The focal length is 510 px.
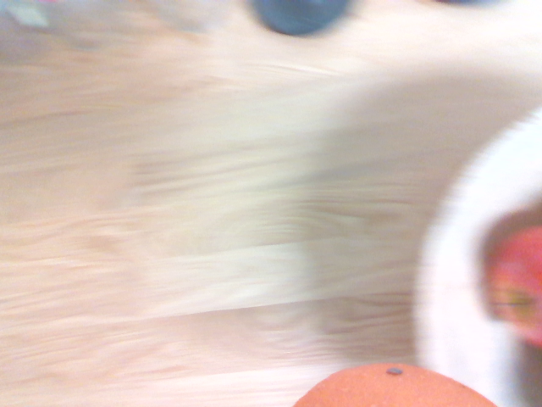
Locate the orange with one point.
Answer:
(394, 389)

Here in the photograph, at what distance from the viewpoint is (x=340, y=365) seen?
0.35 m
